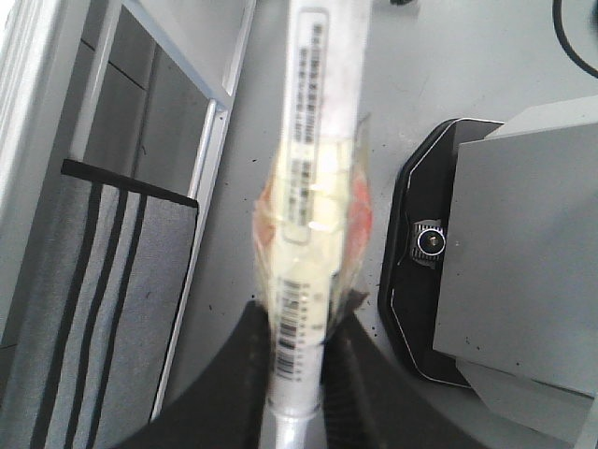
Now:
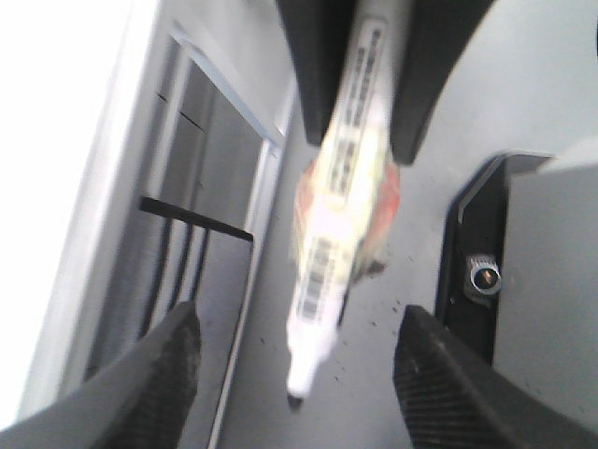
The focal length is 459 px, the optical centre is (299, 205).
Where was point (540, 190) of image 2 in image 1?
[486, 158]
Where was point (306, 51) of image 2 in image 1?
moved
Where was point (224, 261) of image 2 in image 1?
[164, 229]
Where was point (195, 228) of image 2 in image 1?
[129, 193]
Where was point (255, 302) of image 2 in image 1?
[203, 268]
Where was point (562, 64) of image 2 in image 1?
[513, 31]
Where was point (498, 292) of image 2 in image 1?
[443, 255]
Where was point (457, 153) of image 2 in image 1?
[408, 119]
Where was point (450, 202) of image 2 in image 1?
[400, 168]
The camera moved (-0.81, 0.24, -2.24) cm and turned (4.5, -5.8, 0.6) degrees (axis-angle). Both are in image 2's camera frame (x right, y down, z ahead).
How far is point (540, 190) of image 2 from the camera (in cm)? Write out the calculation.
In image 1: (486, 158)
Lens distortion: small
With the camera's turn undone = (486, 158) rotated by (-4.5, 5.8, -0.6) degrees = (541, 191)
Shift in x = 541 - 540 = 1 px, too small to triangulate
Estimated depth ≈ 72.7 cm
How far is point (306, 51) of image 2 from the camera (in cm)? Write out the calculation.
In image 1: it moved, so can't triangulate
Estimated depth ≈ 9.8 cm
